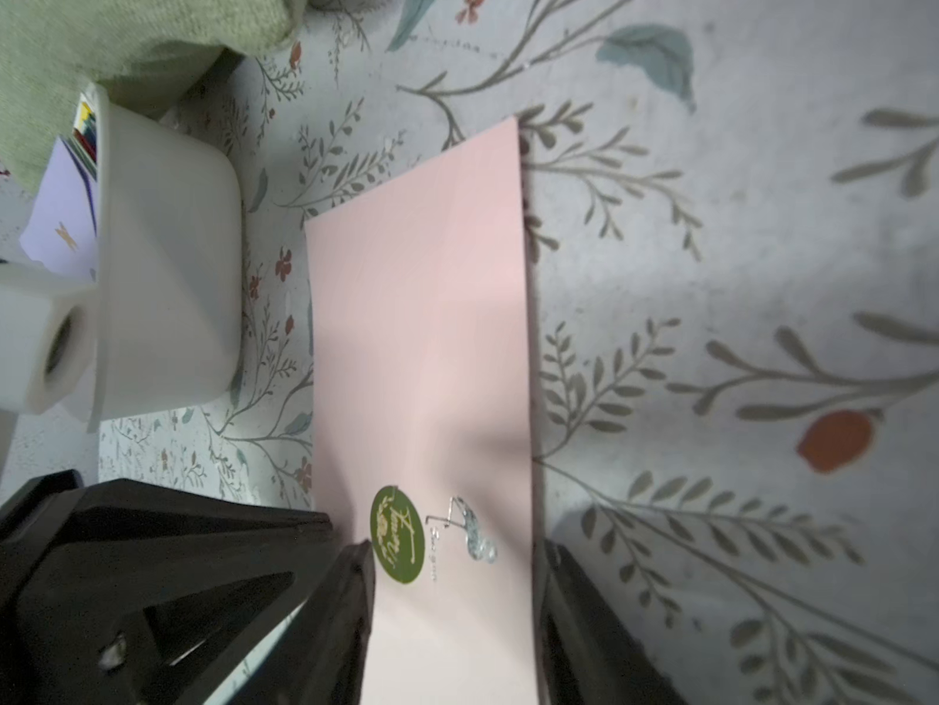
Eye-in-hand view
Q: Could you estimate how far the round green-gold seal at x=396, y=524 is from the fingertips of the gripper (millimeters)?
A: I estimate 46 millimeters.
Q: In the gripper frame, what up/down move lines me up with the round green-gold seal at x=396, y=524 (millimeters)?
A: It's 24 millimeters down.
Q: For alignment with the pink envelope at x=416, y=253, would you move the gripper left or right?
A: Should be left.
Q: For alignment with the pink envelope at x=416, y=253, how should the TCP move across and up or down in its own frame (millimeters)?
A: Go 13 millimeters left and 55 millimeters up.
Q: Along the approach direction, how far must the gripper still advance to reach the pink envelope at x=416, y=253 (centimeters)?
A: About 6.7 centimeters.
